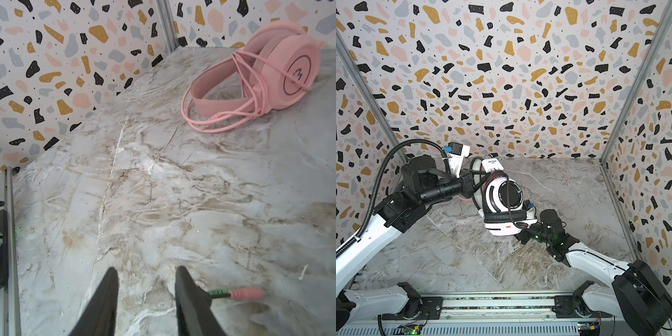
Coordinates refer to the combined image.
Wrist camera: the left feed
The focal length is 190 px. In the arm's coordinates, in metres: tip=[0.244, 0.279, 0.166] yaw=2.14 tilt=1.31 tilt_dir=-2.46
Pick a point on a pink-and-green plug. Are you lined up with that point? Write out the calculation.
Pink-and-green plug: pixel (239, 292)
Spot straight below the gripper: (200, 330)
Error right in the picture ≈ 0.047 m
Error up in the picture ≈ 0.027 m
Picture right, in the arm's axes = (cos(yaw), sin(yaw)) = (cos(2.14), sin(2.14)) = (-0.539, 0.842)
Picture up, in the arm's axes = (-sin(yaw), cos(yaw)) = (-0.842, -0.539)
Move = error right × picture right + error up × picture up = 0.047 × (-0.539, 0.842) + 0.027 × (-0.842, -0.539) = (-0.048, 0.025) m
New position = tip + move = (0.244, 0.279) + (-0.048, 0.025) = (0.196, 0.304) m
Length of the move = √((-0.048)² + 0.025²) = 0.054 m
Lined up (within 0.02 m)? 0.054 ≥ 0.02, so no
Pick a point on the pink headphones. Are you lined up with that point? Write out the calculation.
Pink headphones: pixel (276, 74)
Spot straight below the gripper: (200, 330)
Error right in the picture ≈ 0.180 m
Error up in the picture ≈ 0.253 m
Picture right, in the arm's axes = (cos(yaw), sin(yaw)) = (cos(2.14), sin(2.14)) = (-0.539, 0.842)
Picture up, in the arm's axes = (-sin(yaw), cos(yaw)) = (-0.842, -0.539)
Move = error right × picture right + error up × picture up = 0.180 × (-0.539, 0.842) + 0.253 × (-0.842, -0.539) = (-0.310, 0.015) m
New position = tip + move = (0.244, 0.279) + (-0.310, 0.015) = (-0.066, 0.294) m
Length of the move = √((-0.310)² + 0.015²) = 0.310 m
Lined up (within 0.02 m)? 0.310 ≥ 0.02, so no
